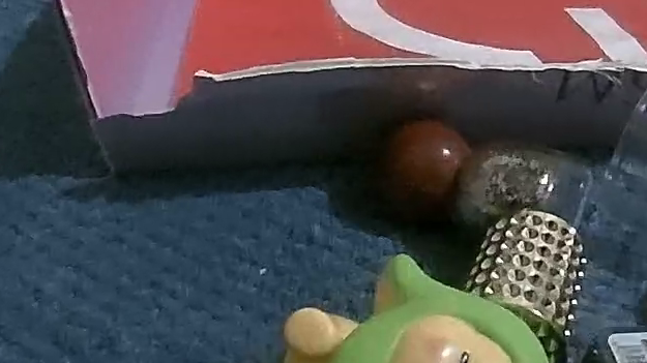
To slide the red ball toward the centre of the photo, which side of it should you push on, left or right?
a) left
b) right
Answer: b
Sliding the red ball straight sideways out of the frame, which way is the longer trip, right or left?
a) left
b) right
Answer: a
